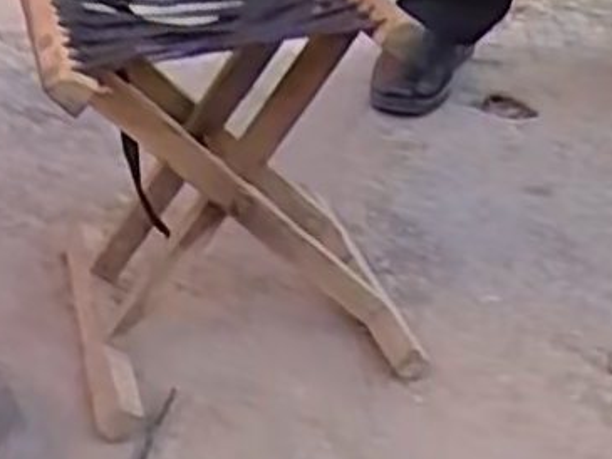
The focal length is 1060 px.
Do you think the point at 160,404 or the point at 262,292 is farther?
the point at 262,292

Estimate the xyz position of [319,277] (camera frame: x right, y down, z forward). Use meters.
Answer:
(0.011, 0.040, 0.893)

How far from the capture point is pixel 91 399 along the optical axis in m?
0.840

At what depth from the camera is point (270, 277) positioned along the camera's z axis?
1030 millimetres

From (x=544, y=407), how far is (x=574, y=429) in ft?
0.119

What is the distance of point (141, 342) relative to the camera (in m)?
0.882

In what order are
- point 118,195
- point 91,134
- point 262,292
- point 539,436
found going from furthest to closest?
point 91,134
point 118,195
point 262,292
point 539,436

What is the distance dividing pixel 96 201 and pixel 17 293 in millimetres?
165

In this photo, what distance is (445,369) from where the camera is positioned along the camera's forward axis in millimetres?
888

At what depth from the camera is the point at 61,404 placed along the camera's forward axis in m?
0.839

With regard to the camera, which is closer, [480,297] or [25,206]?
[480,297]

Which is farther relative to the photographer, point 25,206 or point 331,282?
point 25,206

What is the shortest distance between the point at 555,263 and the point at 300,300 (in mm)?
264

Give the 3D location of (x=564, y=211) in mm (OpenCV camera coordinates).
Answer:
(282, -19, 1149)

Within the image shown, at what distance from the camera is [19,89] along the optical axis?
1.420 meters

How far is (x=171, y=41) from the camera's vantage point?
0.831 meters

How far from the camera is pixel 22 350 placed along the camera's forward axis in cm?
92.0

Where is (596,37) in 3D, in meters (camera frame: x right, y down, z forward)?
(0.479, -0.317, 1.727)

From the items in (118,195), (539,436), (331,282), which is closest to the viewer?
(539,436)

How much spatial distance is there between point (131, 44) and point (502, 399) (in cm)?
41.4

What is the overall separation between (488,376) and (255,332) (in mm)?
207

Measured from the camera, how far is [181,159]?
0.785 m

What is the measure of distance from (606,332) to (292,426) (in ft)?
0.967
